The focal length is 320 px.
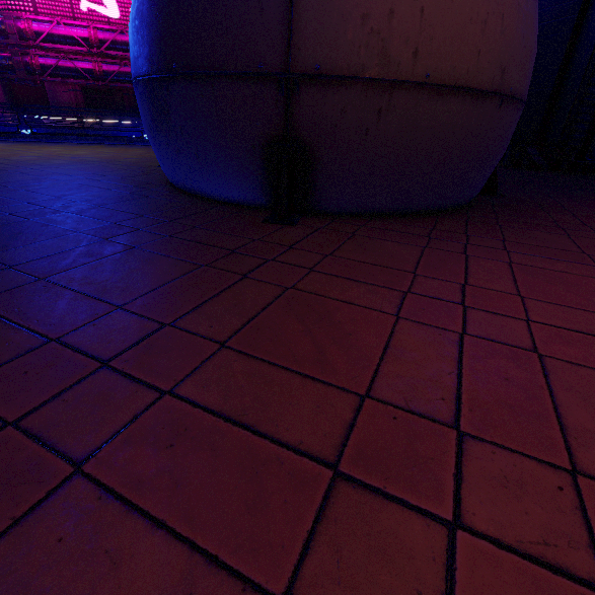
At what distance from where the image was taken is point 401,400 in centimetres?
164

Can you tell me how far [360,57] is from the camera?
367cm

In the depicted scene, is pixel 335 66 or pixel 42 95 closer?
pixel 335 66

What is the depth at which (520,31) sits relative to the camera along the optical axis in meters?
4.22

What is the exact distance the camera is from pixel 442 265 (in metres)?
3.29

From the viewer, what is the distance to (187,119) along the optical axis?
461 centimetres

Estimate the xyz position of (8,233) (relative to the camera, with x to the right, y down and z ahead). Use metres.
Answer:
(-3.08, -0.69, 3.51)

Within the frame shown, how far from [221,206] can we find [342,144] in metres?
2.05

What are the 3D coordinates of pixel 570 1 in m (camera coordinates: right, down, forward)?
(10.98, -11.92, 12.48)

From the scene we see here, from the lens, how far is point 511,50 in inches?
166

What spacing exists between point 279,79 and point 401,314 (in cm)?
327

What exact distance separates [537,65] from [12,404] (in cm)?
2038

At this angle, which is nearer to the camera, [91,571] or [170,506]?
[91,571]

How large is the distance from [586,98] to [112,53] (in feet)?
124

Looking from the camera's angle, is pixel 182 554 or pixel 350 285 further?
pixel 350 285

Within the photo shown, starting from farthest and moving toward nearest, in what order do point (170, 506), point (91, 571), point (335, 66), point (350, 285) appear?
point (335, 66), point (350, 285), point (170, 506), point (91, 571)

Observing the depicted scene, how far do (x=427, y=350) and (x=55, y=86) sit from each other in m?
46.0

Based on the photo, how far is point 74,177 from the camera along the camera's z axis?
21.4 feet

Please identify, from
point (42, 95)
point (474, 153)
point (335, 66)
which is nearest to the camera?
point (335, 66)

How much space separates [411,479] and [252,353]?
1.03 m

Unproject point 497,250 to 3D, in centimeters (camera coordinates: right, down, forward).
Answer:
(237, -56, 377)

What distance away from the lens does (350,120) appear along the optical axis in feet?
13.1

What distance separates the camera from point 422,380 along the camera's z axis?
5.82 ft
